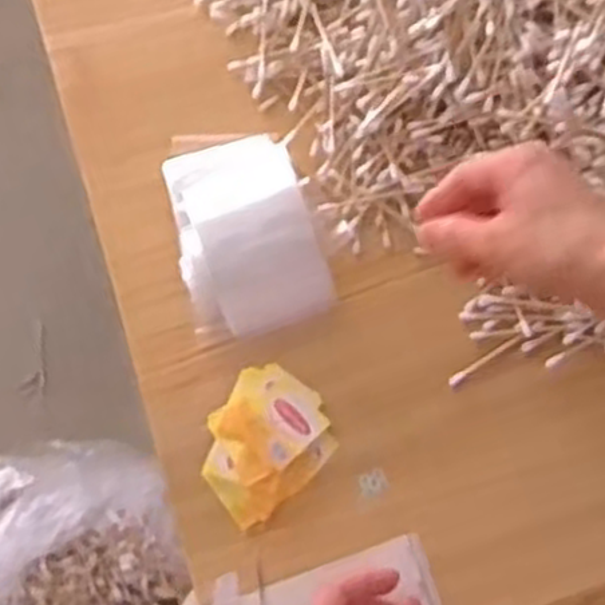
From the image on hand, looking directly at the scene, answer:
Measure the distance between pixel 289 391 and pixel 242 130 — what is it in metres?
0.17

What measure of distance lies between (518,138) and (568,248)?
158mm

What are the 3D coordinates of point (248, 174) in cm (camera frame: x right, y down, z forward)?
(-3.2, -7.7, 58.0)

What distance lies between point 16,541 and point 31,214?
398 millimetres

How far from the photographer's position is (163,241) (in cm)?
60.0

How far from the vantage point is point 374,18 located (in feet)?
1.96

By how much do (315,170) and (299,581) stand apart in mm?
243

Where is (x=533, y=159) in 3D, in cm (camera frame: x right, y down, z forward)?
(11.1, -6.9, 45.4)

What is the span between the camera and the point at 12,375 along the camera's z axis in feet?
3.50

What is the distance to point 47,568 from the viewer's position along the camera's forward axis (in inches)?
35.65

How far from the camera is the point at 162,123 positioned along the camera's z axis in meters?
0.62

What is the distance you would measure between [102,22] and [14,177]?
0.53 meters

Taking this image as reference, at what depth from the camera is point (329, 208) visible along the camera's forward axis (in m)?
0.59

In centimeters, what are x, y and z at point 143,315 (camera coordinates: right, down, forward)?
(-9.3, 0.7, 59.3)

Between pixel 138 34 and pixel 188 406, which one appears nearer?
pixel 188 406

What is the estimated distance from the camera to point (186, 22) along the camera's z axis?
64.2 cm

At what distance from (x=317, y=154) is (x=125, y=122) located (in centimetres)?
12.4

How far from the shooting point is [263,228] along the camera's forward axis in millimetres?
567

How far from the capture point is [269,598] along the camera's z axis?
1.793 feet
